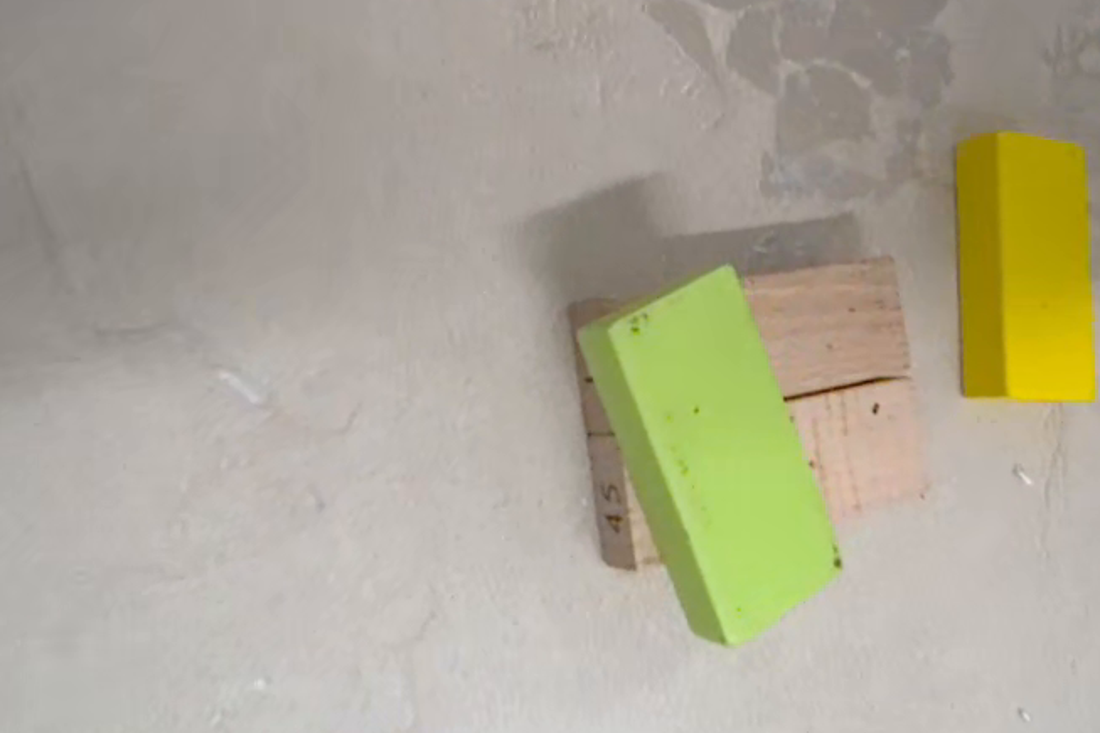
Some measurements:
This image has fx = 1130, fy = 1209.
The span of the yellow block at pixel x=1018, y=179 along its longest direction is 6.0 centimeters.
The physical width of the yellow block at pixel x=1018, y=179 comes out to 3.3 centimeters.
